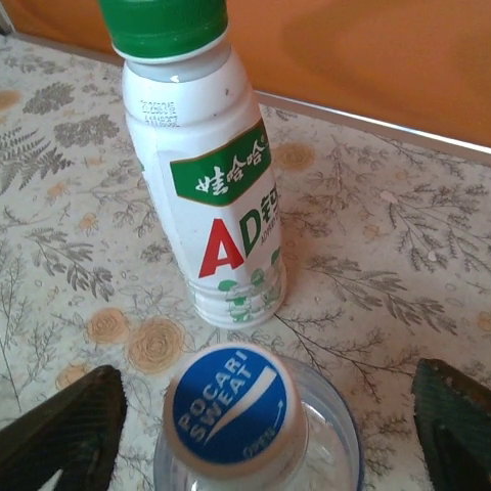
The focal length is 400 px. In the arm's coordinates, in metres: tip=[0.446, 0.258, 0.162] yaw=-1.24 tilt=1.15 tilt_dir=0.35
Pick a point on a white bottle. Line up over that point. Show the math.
White bottle: at (192, 109)
Where the gripper would land: (269, 382)
Error right in the image ≈ -0.024 m
Error up in the image ≈ 0.088 m
Image right, in the arm's axes = (cos(yaw), sin(yaw)) = (cos(-1.24), sin(-1.24)) = (0.325, -0.946)
Image up, in the arm's axes = (-sin(yaw), cos(yaw)) = (0.946, 0.325)
Move = error right × image right + error up × image up = -0.024 × (0.325, -0.946) + 0.088 × (0.946, 0.325) = (0.075, 0.051) m
Goal = tip + move = (0.446, 0.258) + (0.075, 0.051) = (0.521, 0.309) m
Length of the move = √(0.075² + 0.051²) = 0.091 m
Lined up already (within 0.02 m)? 0.091 ≥ 0.02, so no
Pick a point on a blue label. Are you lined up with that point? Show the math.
Blue label: at (231, 394)
Where the gripper would land: (269, 382)
Error right in the image ≈ -0.006 m
Error up in the image ≈ -0.008 m
Image right, in the arm's axes = (cos(yaw), sin(yaw)) = (cos(-1.24), sin(-1.24)) = (0.325, -0.946)
Image up, in the arm's axes = (-sin(yaw), cos(yaw)) = (0.946, 0.325)
Move = error right × image right + error up × image up = -0.006 × (0.325, -0.946) + (-0.008) × (0.946, 0.325) = (-0.010, 0.003) m
Goal = tip + move = (0.446, 0.258) + (-0.010, 0.003) = (0.436, 0.261) m
Length of the move = √((-0.010)² + 0.003²) = 0.010 m
Lined up (within 0.02 m)? 0.010 < 0.02, so yes
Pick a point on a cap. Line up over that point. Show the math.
Cap: at (147, 28)
Where the gripper would land: (269, 382)
Error right in the image ≈ -0.031 m
Error up in the image ≈ 0.090 m
Image right, in the arm's axes = (cos(yaw), sin(yaw)) = (cos(-1.24), sin(-1.24)) = (0.325, -0.946)
Image up, in the arm's axes = (-sin(yaw), cos(yaw)) = (0.946, 0.325)
Move = error right × image right + error up × image up = -0.031 × (0.325, -0.946) + 0.090 × (0.946, 0.325) = (0.075, 0.059) m
Goal = tip + move = (0.446, 0.258) + (0.075, 0.059) = (0.521, 0.317) m
Length of the move = √(0.075² + 0.059²) = 0.095 m
Lined up already (within 0.02 m)? 0.095 ≥ 0.02, so no
